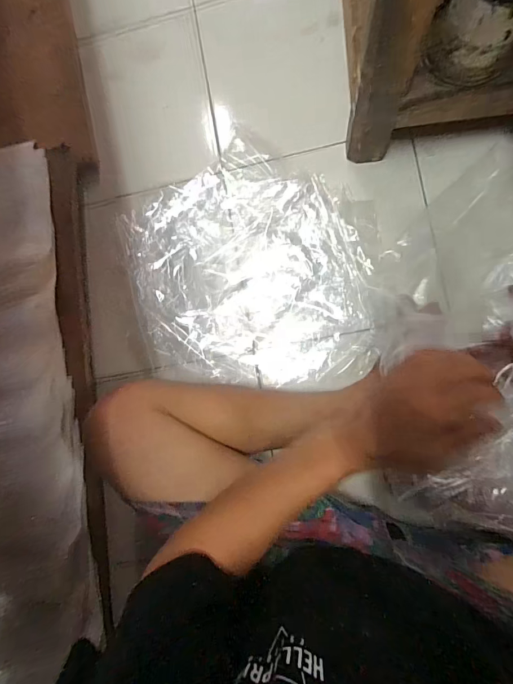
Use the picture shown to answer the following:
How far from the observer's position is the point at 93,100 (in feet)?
2.08

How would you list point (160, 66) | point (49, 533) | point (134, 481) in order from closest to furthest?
point (134, 481) → point (49, 533) → point (160, 66)

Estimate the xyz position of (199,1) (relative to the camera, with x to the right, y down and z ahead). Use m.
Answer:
(-0.098, -0.584, 0.641)

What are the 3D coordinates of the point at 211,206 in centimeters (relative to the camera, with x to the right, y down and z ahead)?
(-7.3, -21.7, 59.7)

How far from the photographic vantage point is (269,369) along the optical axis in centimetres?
58.0

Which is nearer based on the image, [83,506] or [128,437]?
[128,437]

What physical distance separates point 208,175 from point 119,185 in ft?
0.54

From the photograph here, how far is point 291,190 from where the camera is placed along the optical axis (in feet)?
1.87

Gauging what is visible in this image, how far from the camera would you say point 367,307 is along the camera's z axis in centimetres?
56.0

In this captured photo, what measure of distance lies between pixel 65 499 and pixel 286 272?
1.567ft

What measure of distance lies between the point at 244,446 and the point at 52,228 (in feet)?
1.49

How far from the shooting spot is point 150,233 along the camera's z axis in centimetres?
59.5

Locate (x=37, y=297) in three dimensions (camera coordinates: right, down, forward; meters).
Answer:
(-0.335, -0.068, 0.570)

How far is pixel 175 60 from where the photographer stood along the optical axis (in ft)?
2.09

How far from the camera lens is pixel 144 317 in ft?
1.91

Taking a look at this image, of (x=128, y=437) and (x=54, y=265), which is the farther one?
(x=54, y=265)

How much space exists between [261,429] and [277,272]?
9.44 inches

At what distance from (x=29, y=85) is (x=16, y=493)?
0.66 m

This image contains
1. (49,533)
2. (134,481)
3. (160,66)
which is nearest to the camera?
(134,481)

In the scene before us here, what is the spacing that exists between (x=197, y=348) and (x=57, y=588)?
397 mm

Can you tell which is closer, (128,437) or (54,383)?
(128,437)

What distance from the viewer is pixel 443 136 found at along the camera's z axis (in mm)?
567

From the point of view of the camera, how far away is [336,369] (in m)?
0.56
